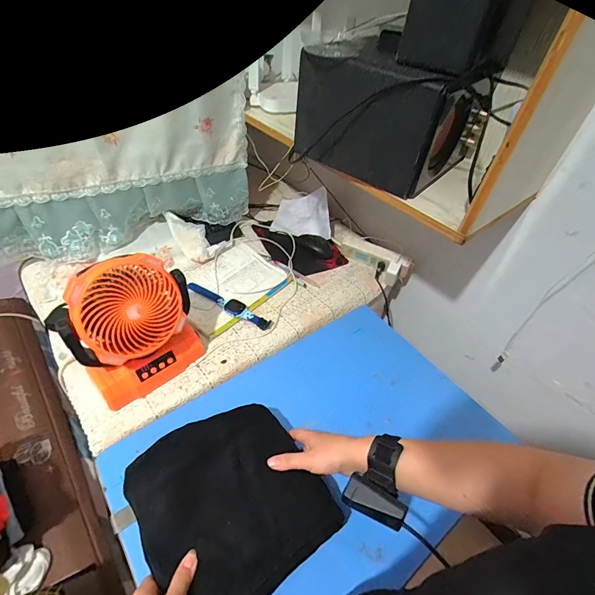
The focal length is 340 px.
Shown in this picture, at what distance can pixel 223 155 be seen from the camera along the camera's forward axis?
857 mm

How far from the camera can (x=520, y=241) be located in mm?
758

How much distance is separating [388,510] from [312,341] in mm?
420

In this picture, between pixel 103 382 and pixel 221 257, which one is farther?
pixel 221 257

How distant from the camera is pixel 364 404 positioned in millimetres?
644

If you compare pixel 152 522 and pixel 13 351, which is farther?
pixel 13 351

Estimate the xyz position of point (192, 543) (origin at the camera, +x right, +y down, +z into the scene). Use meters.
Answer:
(-0.125, 0.294, 0.410)

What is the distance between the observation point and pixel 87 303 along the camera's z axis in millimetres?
493

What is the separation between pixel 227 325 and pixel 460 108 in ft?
1.947

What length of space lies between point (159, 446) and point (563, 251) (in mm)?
810

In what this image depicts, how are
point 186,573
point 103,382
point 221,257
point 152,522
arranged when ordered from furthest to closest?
1. point 221,257
2. point 103,382
3. point 152,522
4. point 186,573

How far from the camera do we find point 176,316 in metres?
0.590

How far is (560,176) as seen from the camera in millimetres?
639

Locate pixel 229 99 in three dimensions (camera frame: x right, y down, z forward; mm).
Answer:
(-155, -455, 789)

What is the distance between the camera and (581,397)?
2.502 ft

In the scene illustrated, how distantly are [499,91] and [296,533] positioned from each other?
779 mm

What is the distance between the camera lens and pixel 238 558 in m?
0.395

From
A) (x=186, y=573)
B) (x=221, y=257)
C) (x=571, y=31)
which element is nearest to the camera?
(x=571, y=31)

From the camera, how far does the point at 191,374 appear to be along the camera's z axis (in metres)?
0.667

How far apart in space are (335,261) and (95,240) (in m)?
0.598

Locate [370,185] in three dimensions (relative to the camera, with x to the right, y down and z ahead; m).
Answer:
(0.129, -0.198, 0.607)

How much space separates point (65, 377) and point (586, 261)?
1.016m
